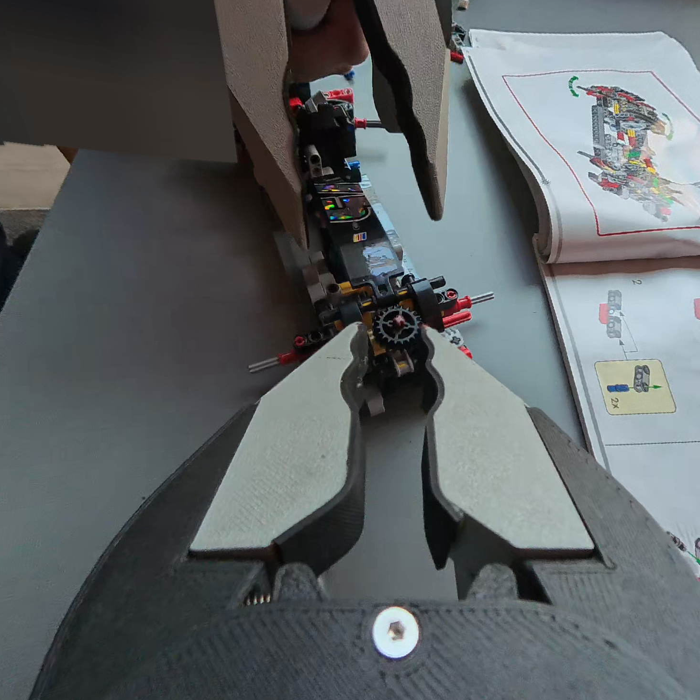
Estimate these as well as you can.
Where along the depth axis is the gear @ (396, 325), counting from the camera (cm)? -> 15.4
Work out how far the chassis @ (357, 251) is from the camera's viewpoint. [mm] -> 175
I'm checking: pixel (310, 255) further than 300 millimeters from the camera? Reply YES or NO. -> NO
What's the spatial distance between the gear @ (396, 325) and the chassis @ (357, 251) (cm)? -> 4.2
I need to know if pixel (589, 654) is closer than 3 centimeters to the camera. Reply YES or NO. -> NO
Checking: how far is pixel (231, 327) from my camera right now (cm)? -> 22.8
